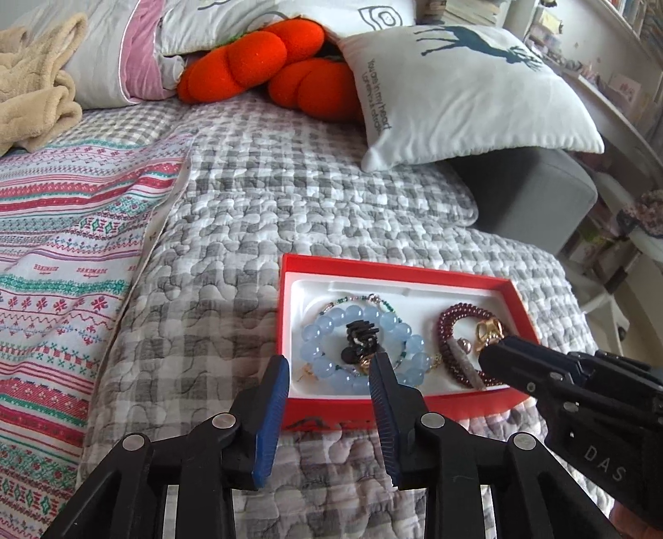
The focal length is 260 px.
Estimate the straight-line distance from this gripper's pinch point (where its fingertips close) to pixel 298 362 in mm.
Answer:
37

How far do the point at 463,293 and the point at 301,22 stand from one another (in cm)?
64.7

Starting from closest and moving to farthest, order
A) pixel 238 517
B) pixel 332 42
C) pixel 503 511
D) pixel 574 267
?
pixel 503 511 < pixel 238 517 < pixel 332 42 < pixel 574 267

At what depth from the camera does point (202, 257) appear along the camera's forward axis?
0.245 m

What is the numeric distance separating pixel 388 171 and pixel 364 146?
0.317ft

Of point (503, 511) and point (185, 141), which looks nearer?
point (503, 511)

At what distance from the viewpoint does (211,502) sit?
4.7 centimetres

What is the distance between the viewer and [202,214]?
284mm

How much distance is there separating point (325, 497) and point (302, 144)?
18.37 inches

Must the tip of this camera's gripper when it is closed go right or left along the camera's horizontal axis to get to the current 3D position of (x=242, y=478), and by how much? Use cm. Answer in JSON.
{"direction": "left", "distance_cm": 2.2}

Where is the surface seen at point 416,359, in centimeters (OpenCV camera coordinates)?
(5.1, 4.9, 17.7)

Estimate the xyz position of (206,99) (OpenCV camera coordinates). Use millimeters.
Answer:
(-270, -385, 535)

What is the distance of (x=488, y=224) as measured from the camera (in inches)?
16.91

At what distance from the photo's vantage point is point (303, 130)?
0.497m

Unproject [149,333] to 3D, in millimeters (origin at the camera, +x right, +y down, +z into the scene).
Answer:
(-133, 39, 191)

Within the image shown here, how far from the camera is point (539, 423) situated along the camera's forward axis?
196 mm

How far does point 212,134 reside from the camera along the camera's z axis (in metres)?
0.425

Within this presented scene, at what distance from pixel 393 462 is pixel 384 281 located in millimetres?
146

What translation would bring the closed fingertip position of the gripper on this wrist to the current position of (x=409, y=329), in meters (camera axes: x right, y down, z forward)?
(0.048, -0.003, 0.053)

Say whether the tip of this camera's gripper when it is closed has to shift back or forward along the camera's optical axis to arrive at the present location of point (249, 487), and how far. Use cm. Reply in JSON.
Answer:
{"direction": "back", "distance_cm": 7.0}

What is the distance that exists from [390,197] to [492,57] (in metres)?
0.302

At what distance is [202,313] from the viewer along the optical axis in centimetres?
21.0

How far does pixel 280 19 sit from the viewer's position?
48.7cm

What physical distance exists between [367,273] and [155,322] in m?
0.158

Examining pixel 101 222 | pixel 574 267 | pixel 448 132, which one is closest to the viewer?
pixel 101 222

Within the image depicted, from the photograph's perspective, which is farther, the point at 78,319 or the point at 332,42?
the point at 332,42

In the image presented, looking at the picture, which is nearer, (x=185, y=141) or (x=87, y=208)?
(x=87, y=208)
